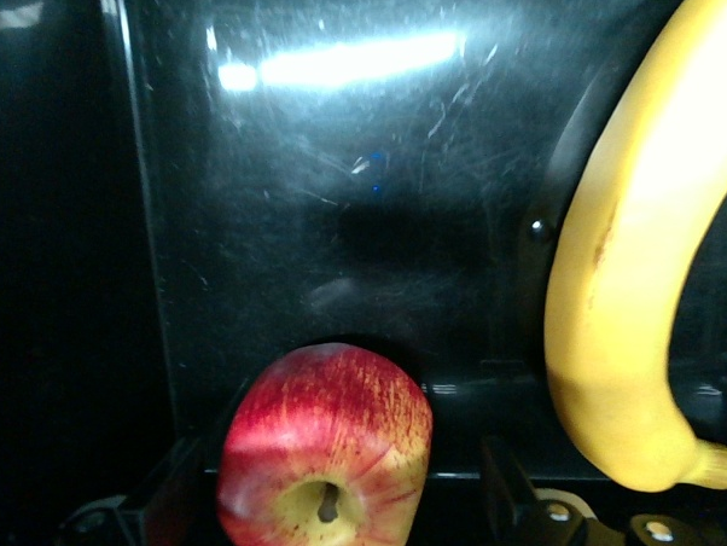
Q1. Work out how much farther pixel (146, 338) lies from the camera than the banana located at (637, 290) does. Answer in m. A rough figure will do.
A1. 0.04 m.

Q2. Is pixel (96, 375) or is the red-yellow apple the farther one from the camera?
A2. Pixel (96, 375).

